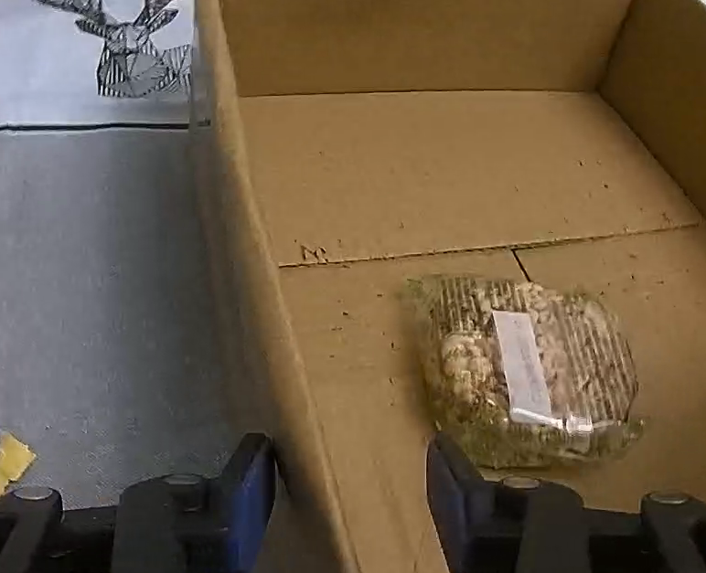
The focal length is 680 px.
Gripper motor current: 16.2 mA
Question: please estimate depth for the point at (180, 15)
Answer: ~48.9 cm

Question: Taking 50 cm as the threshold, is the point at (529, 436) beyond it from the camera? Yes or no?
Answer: No

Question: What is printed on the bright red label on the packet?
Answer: The label is whitish, not red, and no print is readable.

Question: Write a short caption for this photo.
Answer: A gripper reaches toward a clear packet in an open box.

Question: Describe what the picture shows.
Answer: Dark gripper fingers are at the bottom edge of the view, over a cardboard box holding one clear plastic packet of pale lumpy food, with a grey surface and a deer drawing to the left.

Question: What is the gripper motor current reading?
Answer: The gripper motor current is 16.2 mA.

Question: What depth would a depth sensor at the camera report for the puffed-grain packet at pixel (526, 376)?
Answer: ~24.5 cm

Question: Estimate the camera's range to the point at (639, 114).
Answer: ~41.0 cm

